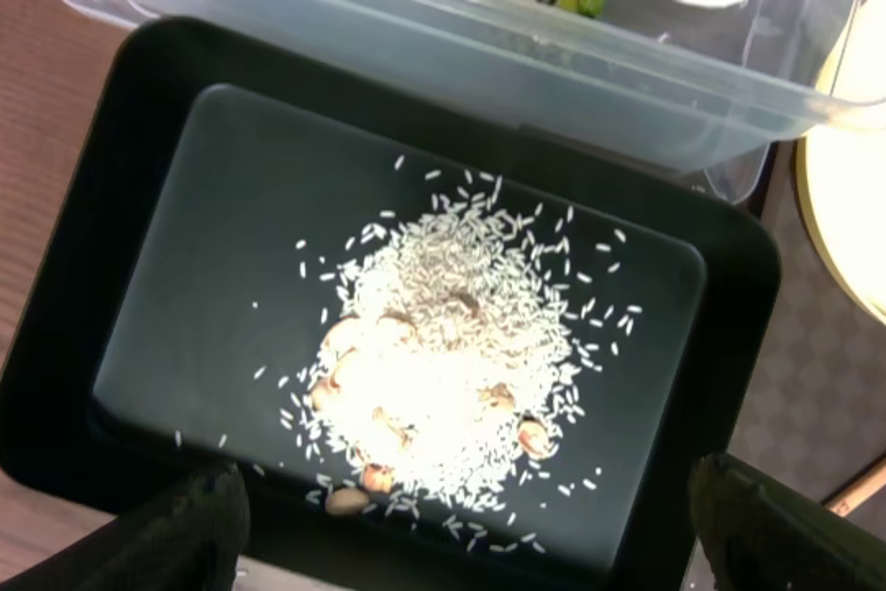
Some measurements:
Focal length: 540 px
<question>State whether the black tray seen at <117, 214> appears left or right of the gripper.</question>
<answer>left</answer>
<question>From the tips of the fingers, how far is it to the rice scraps seen at <447, 361> (inches)?</question>
<answer>5.5</answer>
<question>Determine if the end effector, advanced 9 inches along its pointing direction, would still be short of the black tray seen at <117, 214>. (yes/no)</question>
<answer>no</answer>
